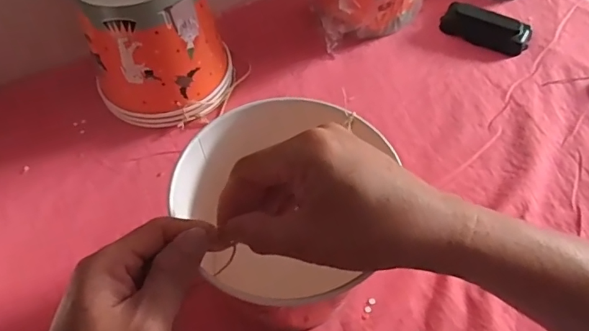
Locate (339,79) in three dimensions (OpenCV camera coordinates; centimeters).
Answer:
(5.4, -10.4, 58.5)

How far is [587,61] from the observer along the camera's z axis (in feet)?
1.962

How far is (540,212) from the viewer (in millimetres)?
482

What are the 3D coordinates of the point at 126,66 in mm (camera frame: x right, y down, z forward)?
(-174, -103, 498)

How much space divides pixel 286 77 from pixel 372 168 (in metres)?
0.344

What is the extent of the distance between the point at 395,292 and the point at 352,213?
0.201 m

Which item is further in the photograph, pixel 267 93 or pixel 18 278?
pixel 267 93

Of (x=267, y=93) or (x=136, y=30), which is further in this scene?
(x=267, y=93)

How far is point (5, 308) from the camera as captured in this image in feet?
1.439

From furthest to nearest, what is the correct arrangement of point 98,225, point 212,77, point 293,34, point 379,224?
point 293,34 > point 212,77 > point 98,225 > point 379,224

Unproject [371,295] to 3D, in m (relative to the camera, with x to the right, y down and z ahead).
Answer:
(0.068, 0.115, 0.439)

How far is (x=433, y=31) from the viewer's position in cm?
63.8

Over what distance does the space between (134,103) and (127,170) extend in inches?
2.99

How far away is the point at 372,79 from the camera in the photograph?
0.589 meters

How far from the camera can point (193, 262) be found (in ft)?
0.973

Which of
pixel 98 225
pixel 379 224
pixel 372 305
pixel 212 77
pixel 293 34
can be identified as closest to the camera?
pixel 379 224

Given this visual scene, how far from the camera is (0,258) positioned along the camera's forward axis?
469 millimetres

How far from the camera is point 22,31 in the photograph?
621mm

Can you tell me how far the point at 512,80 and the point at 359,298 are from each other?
1.091 feet

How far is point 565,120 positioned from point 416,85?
16.6 cm

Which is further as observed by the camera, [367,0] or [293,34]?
[293,34]

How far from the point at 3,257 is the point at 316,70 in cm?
39.2

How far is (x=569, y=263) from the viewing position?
27.8 cm
